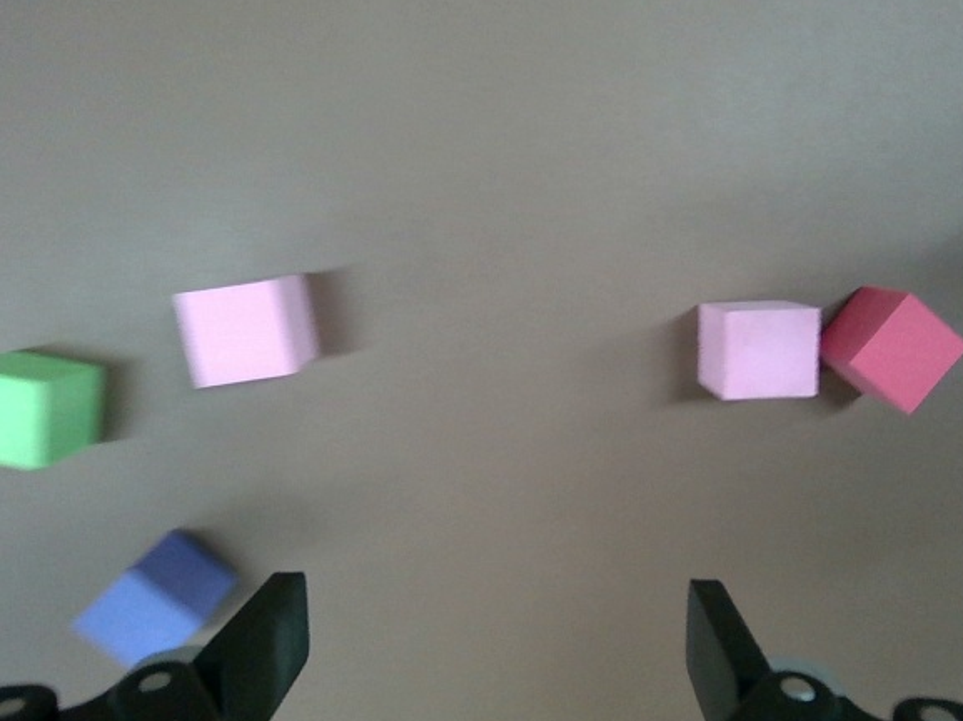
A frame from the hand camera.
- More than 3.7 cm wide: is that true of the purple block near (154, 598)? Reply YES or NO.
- YES.
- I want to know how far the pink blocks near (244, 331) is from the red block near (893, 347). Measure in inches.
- 17 in.
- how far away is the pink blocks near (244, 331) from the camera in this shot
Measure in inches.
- 16 in.
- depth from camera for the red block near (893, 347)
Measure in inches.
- 17 in.
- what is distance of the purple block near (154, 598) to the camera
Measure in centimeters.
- 43 cm.
